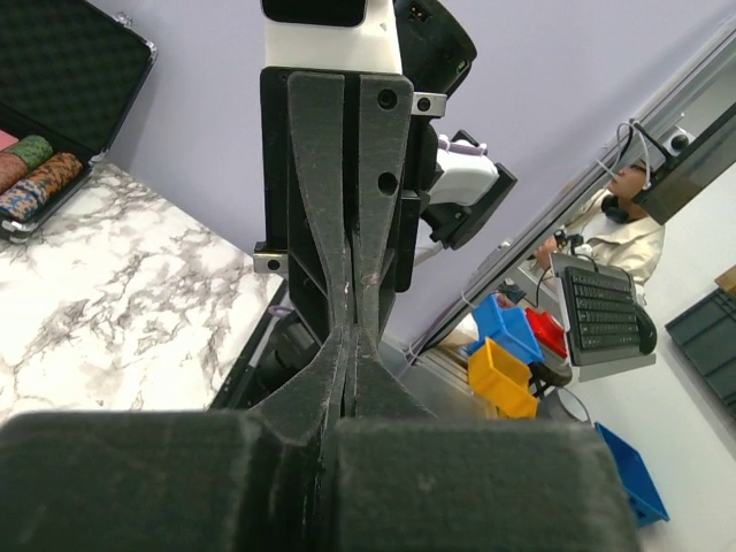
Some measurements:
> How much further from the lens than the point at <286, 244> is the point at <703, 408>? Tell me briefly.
About 196.1 centimetres further away.
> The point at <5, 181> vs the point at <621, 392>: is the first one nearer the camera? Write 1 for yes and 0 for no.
1
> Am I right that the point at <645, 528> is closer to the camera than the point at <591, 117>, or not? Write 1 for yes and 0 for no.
0
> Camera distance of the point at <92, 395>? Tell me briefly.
Roughly 50.5 centimetres from the viewpoint.
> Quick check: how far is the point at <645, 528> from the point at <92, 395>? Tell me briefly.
~247.2 centimetres
